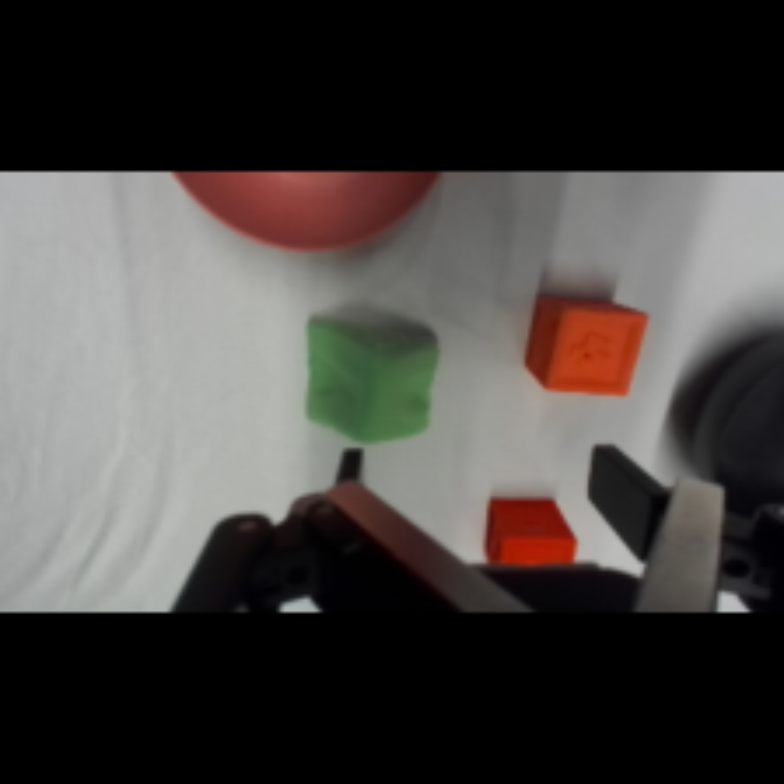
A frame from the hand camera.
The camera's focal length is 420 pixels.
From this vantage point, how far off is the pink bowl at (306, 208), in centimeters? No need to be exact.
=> Somewhere near 28 centimeters.
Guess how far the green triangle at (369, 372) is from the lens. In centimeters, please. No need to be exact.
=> Maybe 28 centimeters.
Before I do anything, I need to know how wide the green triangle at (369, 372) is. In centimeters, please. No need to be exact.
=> About 9 centimeters, judging by the image.
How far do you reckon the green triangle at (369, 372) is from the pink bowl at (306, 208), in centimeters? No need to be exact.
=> Approximately 11 centimeters.
